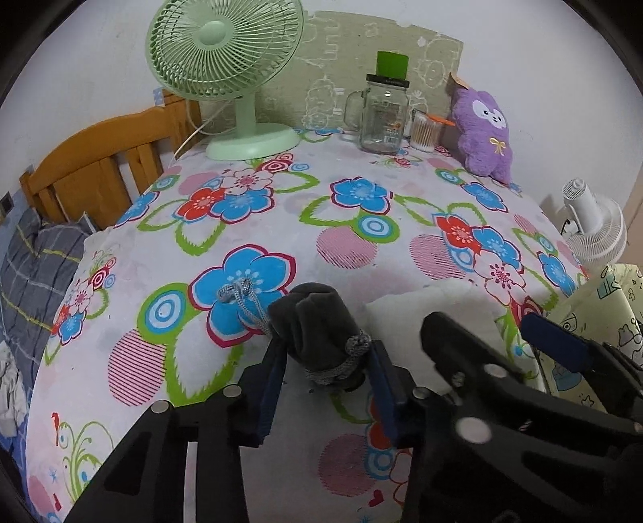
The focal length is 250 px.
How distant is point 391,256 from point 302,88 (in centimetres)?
43.2

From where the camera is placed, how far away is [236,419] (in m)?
0.067

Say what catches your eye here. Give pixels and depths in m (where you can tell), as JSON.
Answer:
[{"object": "cotton swab cup", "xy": [425, 130], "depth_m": 0.393}, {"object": "dark grey drawstring pouch", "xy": [318, 326], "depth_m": 0.108}, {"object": "green lid", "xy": [392, 66]}, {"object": "green desk fan", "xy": [230, 76]}, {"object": "wooden headboard", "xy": [95, 169]}, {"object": "purple plush", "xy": [487, 129], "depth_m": 0.332}]

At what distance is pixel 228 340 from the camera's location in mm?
154

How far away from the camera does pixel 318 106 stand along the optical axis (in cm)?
42.9

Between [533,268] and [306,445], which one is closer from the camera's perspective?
[306,445]

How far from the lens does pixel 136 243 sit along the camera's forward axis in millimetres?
212

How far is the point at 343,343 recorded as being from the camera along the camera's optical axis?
107 mm

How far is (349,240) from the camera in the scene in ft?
0.729

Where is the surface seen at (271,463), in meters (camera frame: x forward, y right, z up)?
(0.106, -0.029, -0.099)

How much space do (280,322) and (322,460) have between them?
80mm

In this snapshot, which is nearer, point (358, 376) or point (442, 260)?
point (358, 376)

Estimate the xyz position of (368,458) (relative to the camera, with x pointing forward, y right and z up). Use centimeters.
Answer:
(11.0, 2.5, -9.8)

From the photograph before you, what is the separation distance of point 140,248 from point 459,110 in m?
0.576

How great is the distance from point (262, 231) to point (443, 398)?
20.4 cm

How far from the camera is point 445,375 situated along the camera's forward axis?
0.073 metres

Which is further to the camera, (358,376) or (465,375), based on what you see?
(358,376)

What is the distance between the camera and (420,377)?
0.123 metres
